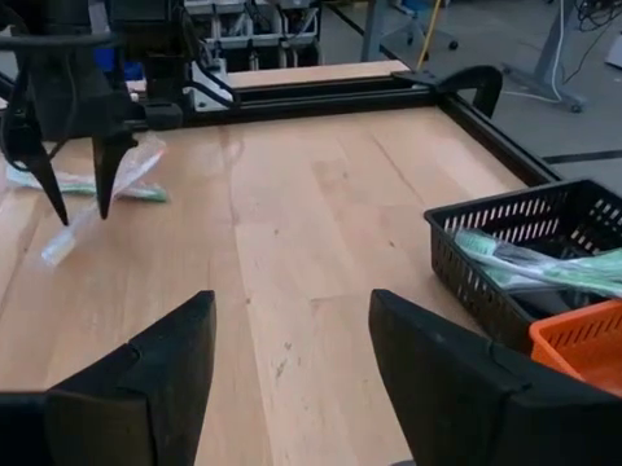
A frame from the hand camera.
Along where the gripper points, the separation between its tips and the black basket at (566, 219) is 23.3 centimeters.
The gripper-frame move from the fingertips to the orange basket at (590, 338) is 18.8 centimeters to the right, 8.6 centimeters down and 11.1 centimeters forward.
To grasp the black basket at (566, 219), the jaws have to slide right.
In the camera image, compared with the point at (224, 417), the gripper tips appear higher.
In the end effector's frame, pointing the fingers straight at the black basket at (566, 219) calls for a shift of 25.2 centimeters to the right and 5.3 centimeters down.
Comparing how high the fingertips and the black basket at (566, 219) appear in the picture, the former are lower.
